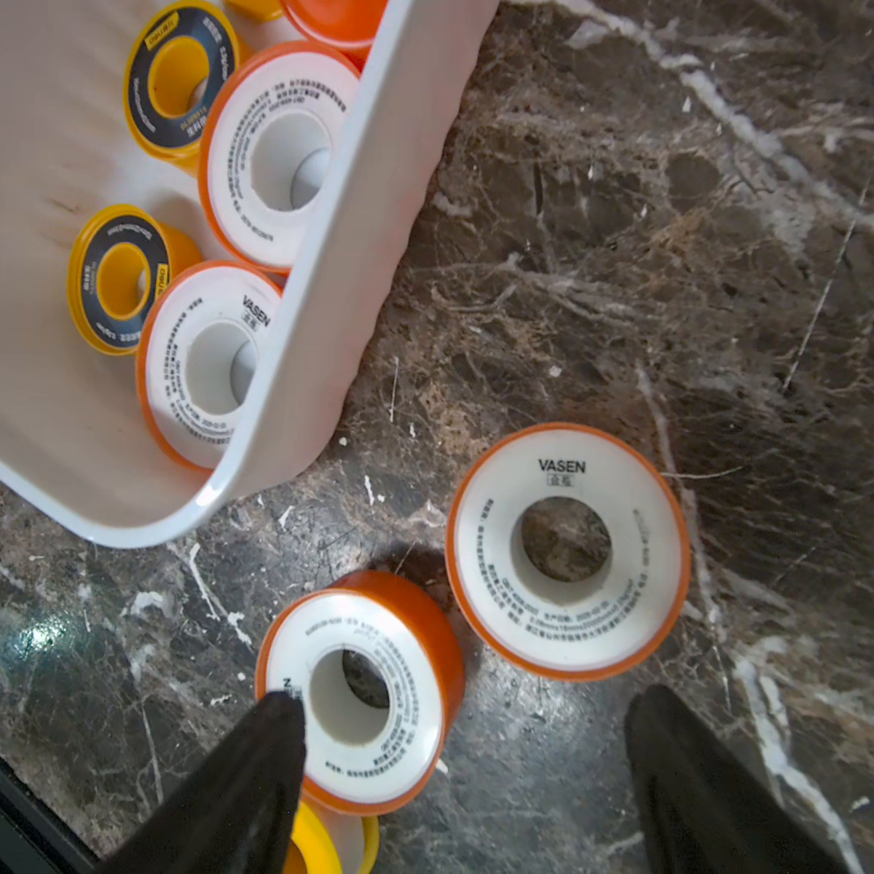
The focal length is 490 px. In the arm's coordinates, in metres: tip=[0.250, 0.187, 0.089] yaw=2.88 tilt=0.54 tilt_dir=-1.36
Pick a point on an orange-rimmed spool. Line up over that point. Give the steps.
Orange-rimmed spool: pixel (373, 751)
Spot straight below the gripper: (518, 612)
Offset right in the image: about -0.050 m
Offset up in the image: about -0.050 m
Image right, in the arm's axes = (cos(yaw), sin(yaw)) = (cos(2.88), sin(2.88)) = (-0.966, 0.259)
Image up, in the arm's axes = (-sin(yaw), cos(yaw)) = (-0.259, -0.966)
Move = offset right * image right + offset up * image up = -0.050 * (-0.966, 0.259) + (-0.050) * (-0.259, -0.966) = (0.061, 0.035) m
Goal = tip + move = (0.250, 0.187) + (0.061, 0.035) = (0.311, 0.222) m
Distance to move = sqrt(0.061^2 + 0.035^2) = 0.070 m
Lined up to begin with (within 0.02 m)? 0.070 >= 0.02, so no
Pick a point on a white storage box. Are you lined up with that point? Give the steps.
White storage box: pixel (18, 150)
Spot straight below the gripper: (518, 612)
Offset right in the image: about -0.187 m
Offset up in the image: about 0.151 m
Image right, in the arm's axes = (cos(yaw), sin(yaw)) = (cos(2.88), sin(2.88)) = (-0.966, 0.259)
Image up, in the arm's axes = (-sin(yaw), cos(yaw)) = (-0.259, -0.966)
Move = offset right * image right + offset up * image up = -0.187 * (-0.966, 0.259) + 0.151 * (-0.259, -0.966) = (0.142, -0.194) m
Goal = tip + move = (0.250, 0.187) + (0.142, -0.194) = (0.392, -0.007) m
Distance to move = sqrt(0.142^2 + (-0.194)^2) = 0.240 m
Lined up (within 0.02 m)? 0.240 >= 0.02, so no
